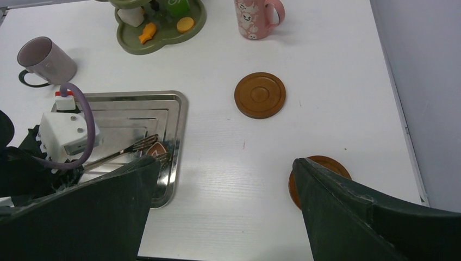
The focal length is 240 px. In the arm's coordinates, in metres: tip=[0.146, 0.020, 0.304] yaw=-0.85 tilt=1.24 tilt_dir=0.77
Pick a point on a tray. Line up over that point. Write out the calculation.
Tray: at (135, 115)
Going straight down, the gripper lands at: (252, 197)
Gap right in the image ≈ -0.263 m
Gap up in the image ≈ 0.184 m
Image right, in the arm's axes = (cos(yaw), sin(yaw)) = (cos(-0.85), sin(-0.85)) = (0.660, -0.751)
Image up, in the arm's axes = (-sin(yaw), cos(yaw)) = (0.751, 0.660)
Move = gap right * image right + gap up * image up = -0.263 * (0.660, -0.751) + 0.184 * (0.751, 0.660) = (-0.035, 0.319) m
Target = tip + move = (0.146, 0.020) + (-0.035, 0.319) = (0.111, 0.339) m
Length of the move = sqrt((-0.035)^2 + 0.319^2) = 0.321 m
Lined up already (within 0.02 m)? 0.321 >= 0.02, so no
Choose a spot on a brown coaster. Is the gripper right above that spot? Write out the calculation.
Brown coaster: at (260, 94)
Going straight down, the gripper lands at: (252, 197)
Gap right in the image ≈ 0.024 m
Gap up in the image ≈ 0.211 m
Image right, in the arm's axes = (cos(yaw), sin(yaw)) = (cos(-0.85), sin(-0.85)) = (0.660, -0.751)
Image up, in the arm's axes = (-sin(yaw), cos(yaw)) = (0.751, 0.660)
Move = gap right * image right + gap up * image up = 0.024 * (0.660, -0.751) + 0.211 * (0.751, 0.660) = (0.174, 0.121) m
Target = tip + move = (0.146, 0.020) + (0.174, 0.121) = (0.320, 0.141) m
Length of the move = sqrt(0.174^2 + 0.121^2) = 0.212 m
Lined up (within 0.02 m)? 0.212 >= 0.02, so no
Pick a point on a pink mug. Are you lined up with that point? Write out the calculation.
Pink mug: at (255, 10)
Going straight down, the gripper lands at: (252, 197)
Gap right in the image ≈ 0.023 m
Gap up in the image ≈ 0.367 m
Image right, in the arm's axes = (cos(yaw), sin(yaw)) = (cos(-0.85), sin(-0.85)) = (0.660, -0.751)
Image up, in the arm's axes = (-sin(yaw), cos(yaw)) = (0.751, 0.660)
Move = gap right * image right + gap up * image up = 0.023 * (0.660, -0.751) + 0.367 * (0.751, 0.660) = (0.291, 0.225) m
Target = tip + move = (0.146, 0.020) + (0.291, 0.225) = (0.437, 0.245) m
Length of the move = sqrt(0.291^2 + 0.225^2) = 0.368 m
Lined up (within 0.02 m)? 0.368 >= 0.02, so no
